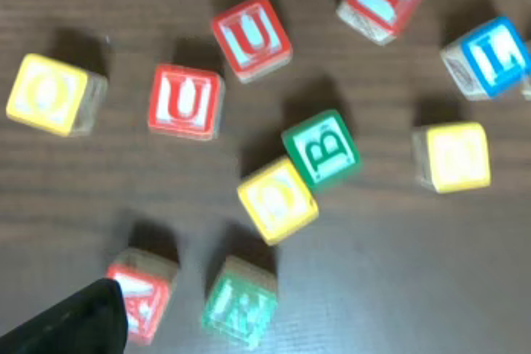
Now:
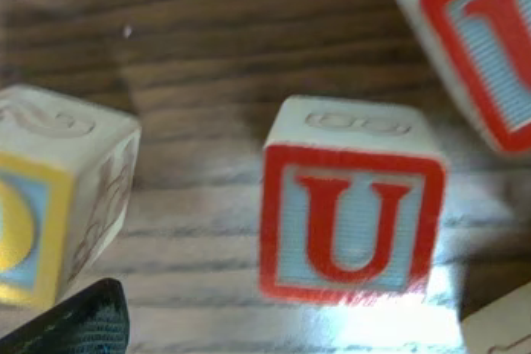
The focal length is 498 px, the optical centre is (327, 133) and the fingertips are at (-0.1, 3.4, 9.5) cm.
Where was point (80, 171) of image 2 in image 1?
[89, 77]
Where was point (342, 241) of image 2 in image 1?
[181, 104]
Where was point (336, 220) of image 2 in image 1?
[179, 95]
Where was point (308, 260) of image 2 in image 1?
[168, 111]
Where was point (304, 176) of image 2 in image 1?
[169, 76]
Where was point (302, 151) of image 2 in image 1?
[169, 67]
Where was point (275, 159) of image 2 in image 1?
[160, 70]
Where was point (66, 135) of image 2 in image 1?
[81, 71]
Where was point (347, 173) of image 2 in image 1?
[184, 76]
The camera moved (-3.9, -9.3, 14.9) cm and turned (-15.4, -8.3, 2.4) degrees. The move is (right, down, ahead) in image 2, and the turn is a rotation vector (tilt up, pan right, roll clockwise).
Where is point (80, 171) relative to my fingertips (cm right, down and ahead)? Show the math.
In image 1: (89, 77)
Lens distortion: small
With the camera's turn undone = (89, 77) rotated by (15.4, 8.3, -2.4) degrees = (156, -50)
Shift in y = -50 - 171 = -221 px
Pixels from centre = -50 - 133 = -183 px
Depth = (focal length · move down - pixels from centre · move ahead) / shift = (498 · (-9.3) - (-183) · 14.9) / (-221) = (-4631.4 - (-2726.7)) / (-221) = -1904.7 / (-221) = 8.6 cm
Right of the camera = (x - centre x) · depth / focal length = (80 - 327) · 8.6 / 498 = -4.3 cm
Down from the camera = (y - centre y) · depth / focal length = (171 - 133) · 8.6 / 498 = 0.7 cm
From the fingertips = (right, down, depth) - fingertips = (-4.3, 0.7, 8.6) - (-0.1, 3.4, 9.5) = (-4.2, -2.7, -0.9) cm
If I closed now, would that point be between the fingertips? no
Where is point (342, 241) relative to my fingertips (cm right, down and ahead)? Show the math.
In image 1: (181, 104)
Lens distortion: small
With the camera's turn undone = (181, 104) rotated by (15.4, 8.3, -2.4) degrees = (248, -28)
Shift in y = -28 - 241 = -269 px
Pixels from centre = -28 - 133 = -161 px
Depth = (focal length · move down - pixels from centre · move ahead) / shift = (498 · (-9.3) - (-161) · 14.9) / (-269) = (-4631.4 - (-2398.9)) / (-269) = -2232.5 / (-269) = 8.3 cm
Right of the camera = (x - centre x) · depth / focal length = (342 - 327) · 8.3 / 498 = 0.3 cm
Down from the camera = (y - centre y) · depth / focal length = (241 - 133) · 8.3 / 498 = 1.8 cm
From the fingertips = (right, down, depth) - fingertips = (0.3, 1.8, 8.3) - (-0.1, 3.4, 9.5) = (0.4, -1.6, -1.2) cm
If I closed now, would that point be between the fingertips? no
